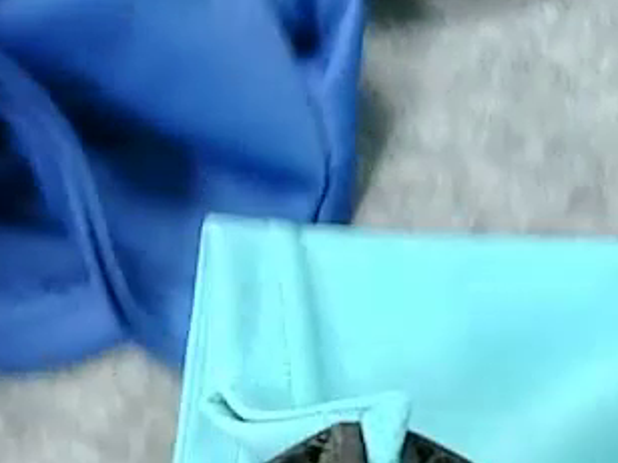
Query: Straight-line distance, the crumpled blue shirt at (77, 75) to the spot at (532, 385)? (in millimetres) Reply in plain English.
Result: The actual distance between the crumpled blue shirt at (77, 75) and the spot at (532, 385) is close to 116 millimetres.
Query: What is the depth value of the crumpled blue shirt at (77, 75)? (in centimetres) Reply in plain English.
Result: The range from the camera to the crumpled blue shirt at (77, 75) is 20.5 centimetres.
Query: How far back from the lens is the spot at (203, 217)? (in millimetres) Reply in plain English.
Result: The estimated depth of the spot at (203, 217) from the camera is 220 millimetres.
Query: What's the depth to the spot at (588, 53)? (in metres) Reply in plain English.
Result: Measured from the camera, the spot at (588, 53) is 0.236 metres away.
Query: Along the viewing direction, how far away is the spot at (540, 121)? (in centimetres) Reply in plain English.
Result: The spot at (540, 121) has a depth from the camera of 23.1 centimetres.
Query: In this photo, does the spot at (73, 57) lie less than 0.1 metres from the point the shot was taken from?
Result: No.
